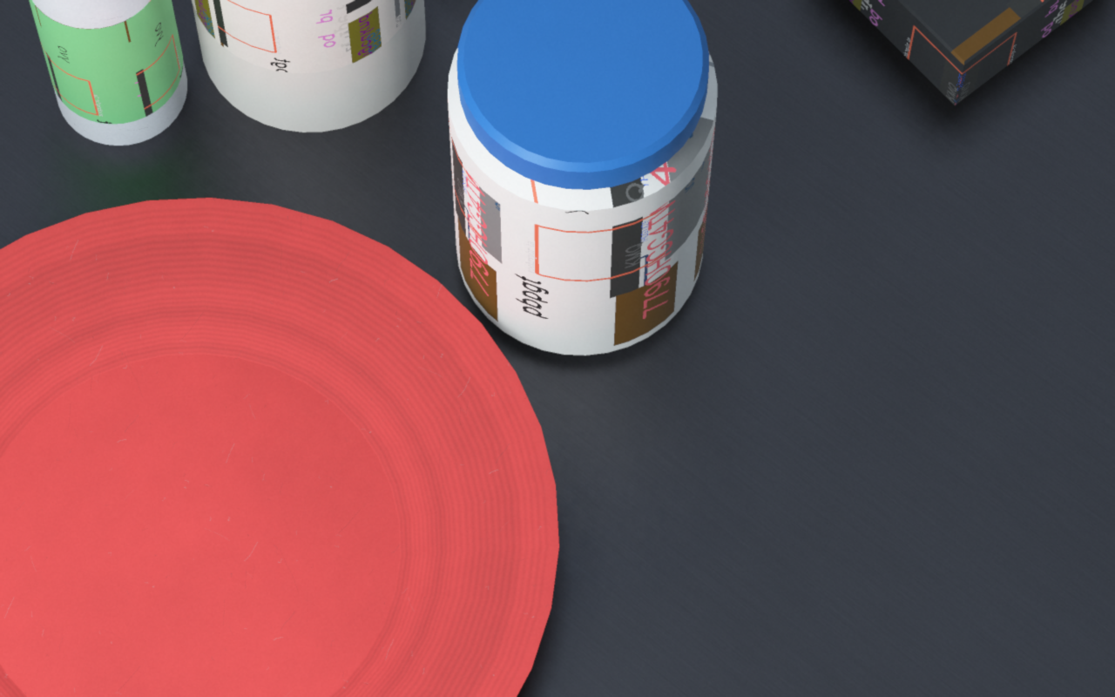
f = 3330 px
Please tell me the depth of the jar at x=581, y=166 as seen from the camera. A rough figure will do.
=> Estimated at 955 mm.
How far is the spot at x=875, y=403 from where the picture was taken? A rough figure will do.
=> 1063 mm, roughly.
quick q: the spot at x=87, y=598 under 560 mm from the cam?
=> no
distance from the spot at x=302, y=415 to the jar at x=581, y=166? A rough figure will do.
=> Best guess: 153 mm.
How far is the spot at x=407, y=19 from me, looking through this camera? A rough figure will do.
=> It's 1077 mm away.
